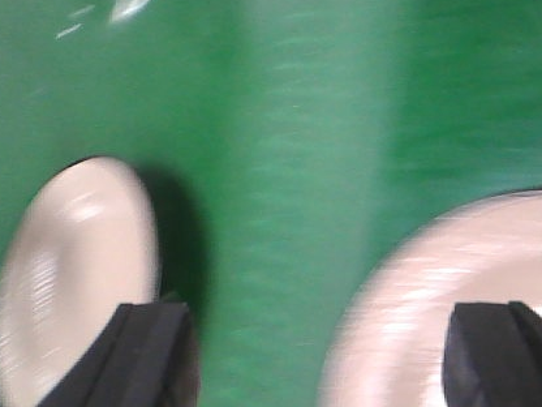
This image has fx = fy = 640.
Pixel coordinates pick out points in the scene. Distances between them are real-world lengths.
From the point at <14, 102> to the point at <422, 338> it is 59.9 cm.
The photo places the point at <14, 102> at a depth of 75.2 cm.
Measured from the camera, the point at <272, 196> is 44.0 cm away.
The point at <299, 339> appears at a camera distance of 40.0 cm.
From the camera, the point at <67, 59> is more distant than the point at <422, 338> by 37.7 cm.
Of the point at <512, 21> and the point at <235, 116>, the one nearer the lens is the point at <512, 21>.
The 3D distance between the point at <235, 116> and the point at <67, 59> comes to 29.0 cm.
